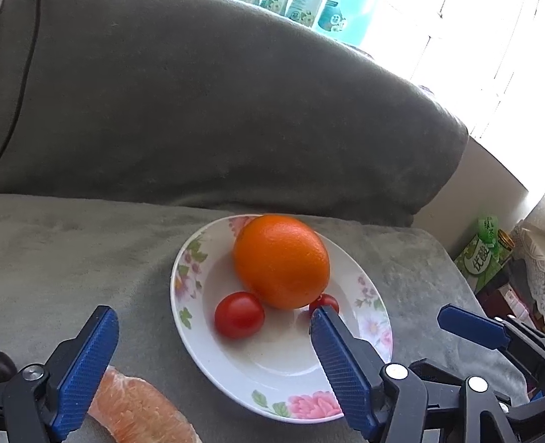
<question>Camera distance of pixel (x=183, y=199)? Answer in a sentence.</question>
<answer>Seen from the camera, pixel (x=183, y=199) lies at a depth of 31.0 centimetres.</answer>
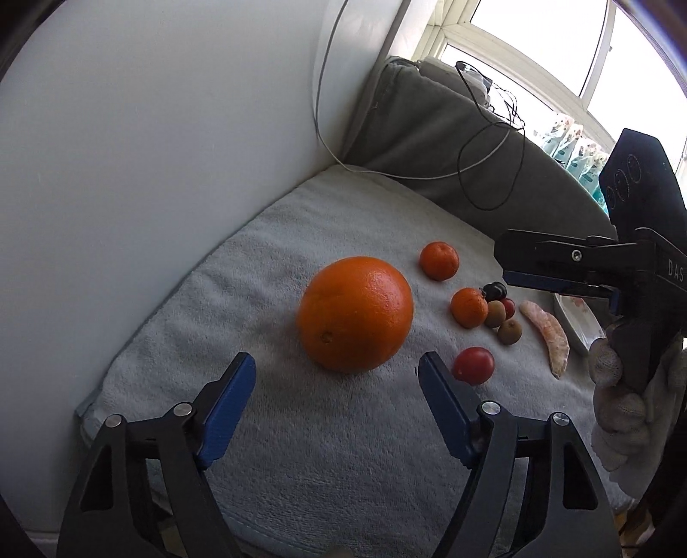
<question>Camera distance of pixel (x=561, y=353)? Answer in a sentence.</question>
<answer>Seen from the camera, pixel (x=561, y=353) lies at a depth of 22.3 centimetres.</answer>
